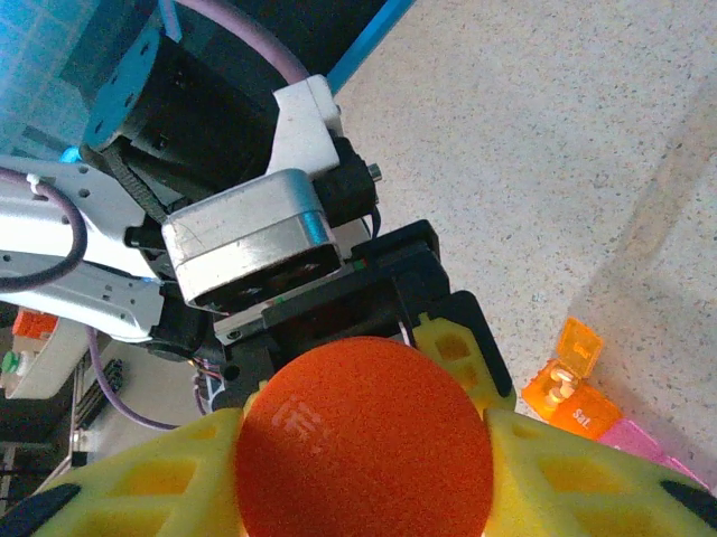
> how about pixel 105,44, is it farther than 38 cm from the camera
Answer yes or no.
yes
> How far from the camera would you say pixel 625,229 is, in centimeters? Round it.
33 cm
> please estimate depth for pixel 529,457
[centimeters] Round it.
7 cm
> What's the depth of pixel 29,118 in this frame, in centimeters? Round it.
61 cm
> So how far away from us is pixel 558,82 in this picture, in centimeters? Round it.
42 cm
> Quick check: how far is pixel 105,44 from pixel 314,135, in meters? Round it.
0.62 m
